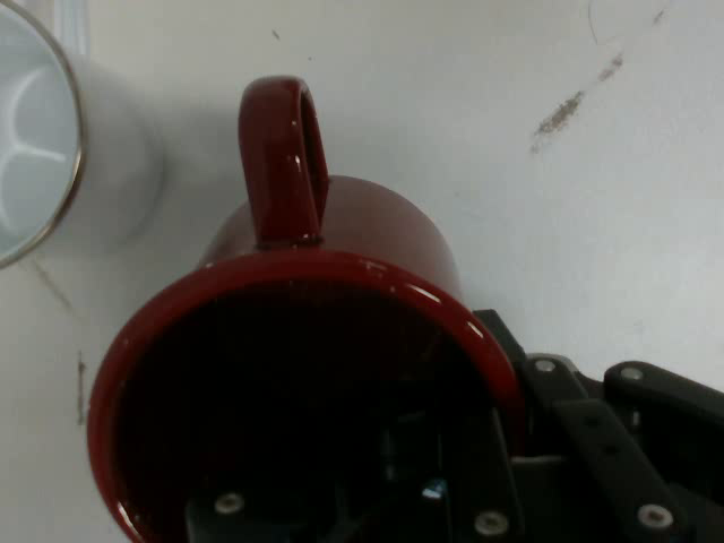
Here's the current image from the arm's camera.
How far is point (282, 205) away from point (528, 243), in centimetres? Round it. Spell it out.
Fifteen centimetres
Find the depth of point (528, 243). I need it in centimetres. Round it. Spell it out.
Twenty-seven centimetres
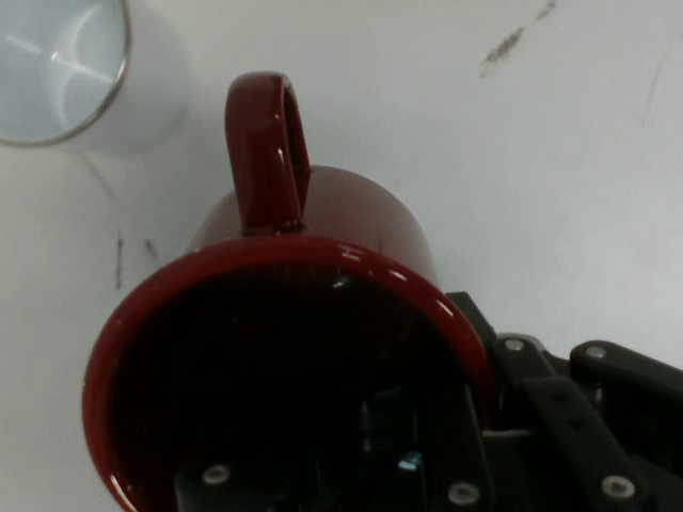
How far is point (330, 264) away from the white mug at (60, 70), in centimetres? Round it. Spell it out.
Twenty-seven centimetres
Find the depth of the white mug at (60, 70). I need it in centimetres. Round it. Spell it out.
Thirty-four centimetres
